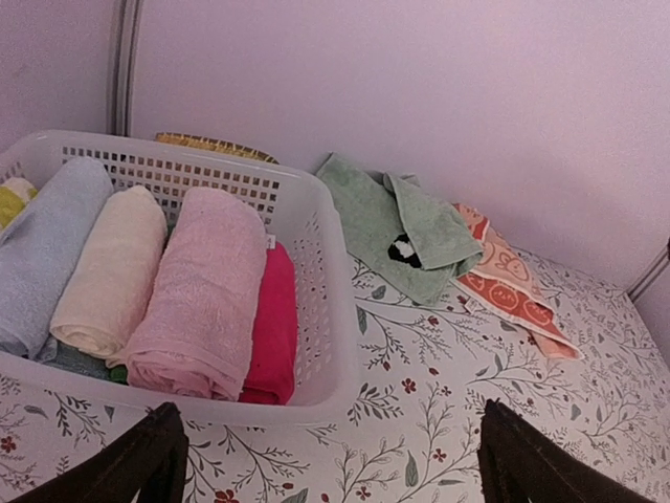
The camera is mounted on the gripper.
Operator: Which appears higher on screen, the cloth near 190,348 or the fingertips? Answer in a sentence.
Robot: In the camera image, the cloth near 190,348 appears higher than the fingertips.
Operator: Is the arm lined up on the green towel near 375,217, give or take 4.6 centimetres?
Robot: No
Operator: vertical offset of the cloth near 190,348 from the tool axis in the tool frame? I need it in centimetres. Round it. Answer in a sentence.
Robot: The gripper's vertical error to the cloth near 190,348, expressed in its own frame, is 4 centimetres down.
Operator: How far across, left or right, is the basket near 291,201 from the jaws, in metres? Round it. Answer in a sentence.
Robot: Lining my fingers up with the basket near 291,201 takes a sideways move of 0.04 metres left.
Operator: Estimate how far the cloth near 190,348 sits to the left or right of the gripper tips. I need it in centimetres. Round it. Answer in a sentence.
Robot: Centering the tool tip on the cloth near 190,348 calls for a sideways translation of 8 centimetres left.
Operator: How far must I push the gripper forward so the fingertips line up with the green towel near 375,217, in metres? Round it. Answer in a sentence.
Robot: Looking down the gripper's axis, the fingertips are behind the green towel near 375,217 by 0.42 metres.
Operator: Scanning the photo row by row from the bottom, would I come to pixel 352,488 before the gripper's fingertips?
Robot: Yes.
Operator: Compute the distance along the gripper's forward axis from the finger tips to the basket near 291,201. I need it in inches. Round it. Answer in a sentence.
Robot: Along the tool axis, the basket near 291,201 sits beyond the tool tip by 11 inches.
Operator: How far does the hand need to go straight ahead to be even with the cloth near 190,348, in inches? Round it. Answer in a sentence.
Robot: The cloth near 190,348 lies ahead of the gripper tips, along the gripper axis, by 3 inches.
